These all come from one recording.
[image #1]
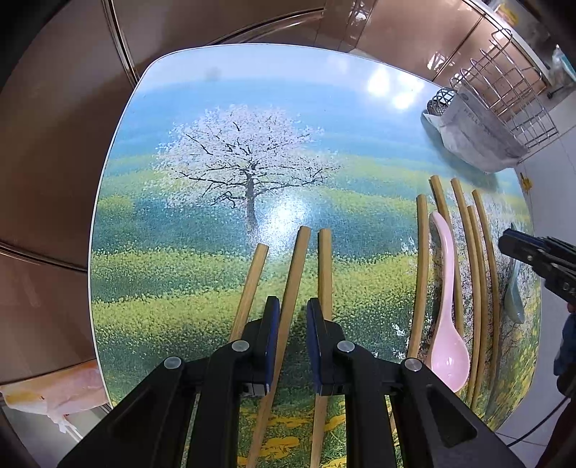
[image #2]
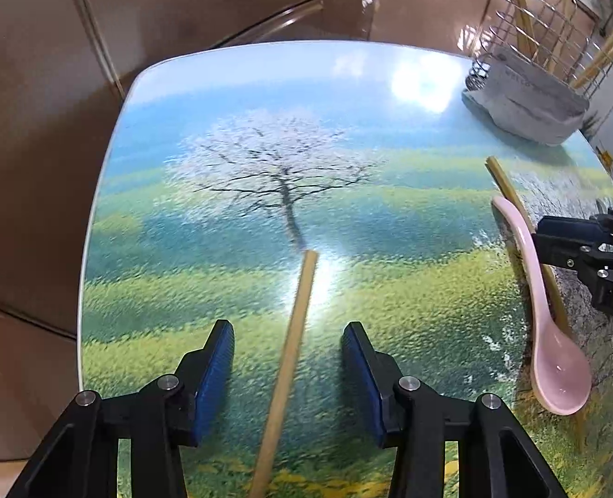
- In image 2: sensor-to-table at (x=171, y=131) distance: 183 mm
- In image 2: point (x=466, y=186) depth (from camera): 176 mm
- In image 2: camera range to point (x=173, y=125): 186 mm
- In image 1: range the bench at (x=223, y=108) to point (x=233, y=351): 179 mm
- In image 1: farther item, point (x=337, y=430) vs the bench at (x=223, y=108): The bench at (x=223, y=108)
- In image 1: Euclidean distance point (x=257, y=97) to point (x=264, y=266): 148 mm
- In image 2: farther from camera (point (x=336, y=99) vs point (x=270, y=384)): Point (x=336, y=99)
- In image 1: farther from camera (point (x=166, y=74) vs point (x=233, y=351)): Point (x=166, y=74)
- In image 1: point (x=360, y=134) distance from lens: 172 mm
